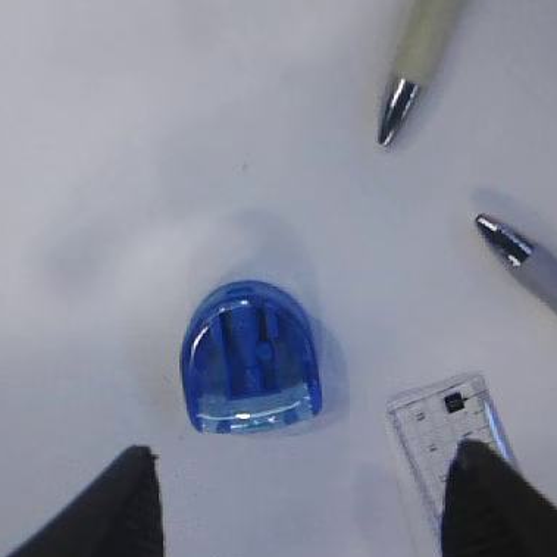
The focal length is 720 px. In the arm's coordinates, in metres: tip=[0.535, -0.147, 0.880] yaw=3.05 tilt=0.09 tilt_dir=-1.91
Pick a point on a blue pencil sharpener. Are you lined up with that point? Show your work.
Blue pencil sharpener: pixel (249, 351)
Spot straight below the gripper: (287, 326)
Offset right in the image ~ -0.009 m
Offset up in the image ~ -0.007 m
Image right, in the arm's axes = (cos(yaw), sin(yaw)) = (cos(3.05), sin(3.05)) = (-0.996, 0.091)
Image up, in the arm's axes = (-sin(yaw), cos(yaw)) = (-0.091, -0.996)
Move = offset right * image right + offset up * image up = -0.009 * (-0.996, 0.091) + (-0.007) * (-0.091, -0.996) = (0.010, 0.006) m
New position = tip + move = (0.535, -0.147) + (0.010, 0.006) = (0.545, -0.141) m
Length of the move = sqrt(0.010**2 + 0.006**2) = 0.012 m
Lined up (within 0.02 m)? 0.012 < 0.02, so yes
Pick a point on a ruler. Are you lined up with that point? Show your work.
Ruler: pixel (431, 418)
Spot straight below the gripper: (287, 326)
Offset right in the image ~ 0.042 m
Offset up in the image ~ -0.034 m
Image right, in the arm's axes = (cos(yaw), sin(yaw)) = (cos(3.05), sin(3.05)) = (-0.996, 0.091)
Image up, in the arm's axes = (-sin(yaw), cos(yaw)) = (-0.091, -0.996)
Move = offset right * image right + offset up * image up = 0.042 * (-0.996, 0.091) + (-0.034) * (-0.091, -0.996) = (-0.039, 0.038) m
New position = tip + move = (0.535, -0.147) + (-0.039, 0.038) = (0.496, -0.109) m
Length of the move = sqrt((-0.039)**2 + 0.038**2) = 0.054 m
Lined up (within 0.02 m)? 0.054 >= 0.02, so no
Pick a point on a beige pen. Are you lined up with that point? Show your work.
Beige pen: pixel (435, 13)
Spot straight below the gripper: (287, 326)
Offset right in the image ~ 0.037 m
Offset up in the image ~ 0.075 m
Image right, in the arm's axes = (cos(yaw), sin(yaw)) = (cos(3.05), sin(3.05)) = (-0.996, 0.091)
Image up, in the arm's axes = (-sin(yaw), cos(yaw)) = (-0.091, -0.996)
Move = offset right * image right + offset up * image up = 0.037 * (-0.996, 0.091) + 0.075 * (-0.091, -0.996) = (-0.044, -0.071) m
New position = tip + move = (0.535, -0.147) + (-0.044, -0.071) = (0.491, -0.218) m
Length of the move = sqrt((-0.044)**2 + (-0.071)**2) = 0.084 m
Lined up (within 0.02 m)? 0.084 >= 0.02, so no
